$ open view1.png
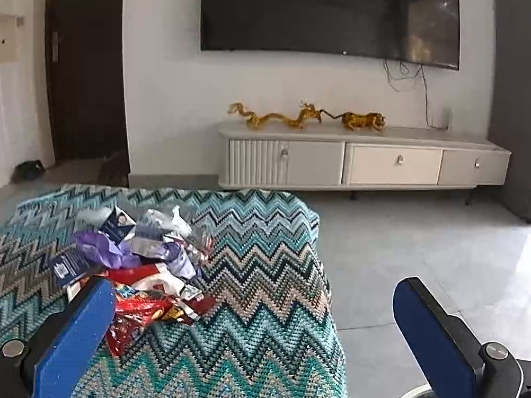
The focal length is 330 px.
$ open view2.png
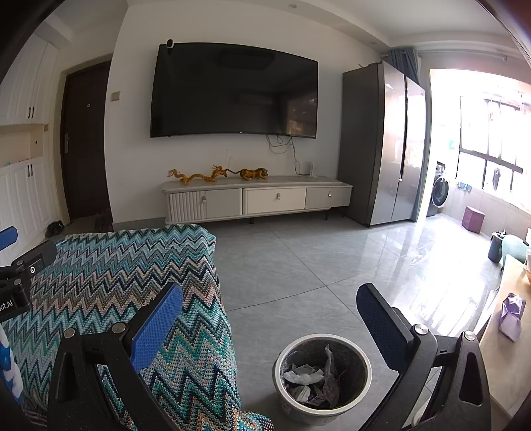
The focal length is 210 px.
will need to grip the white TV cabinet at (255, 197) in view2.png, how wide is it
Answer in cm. That'd be about 32 centimetres.
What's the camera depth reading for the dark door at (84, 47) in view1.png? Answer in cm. It's about 224 centimetres away.
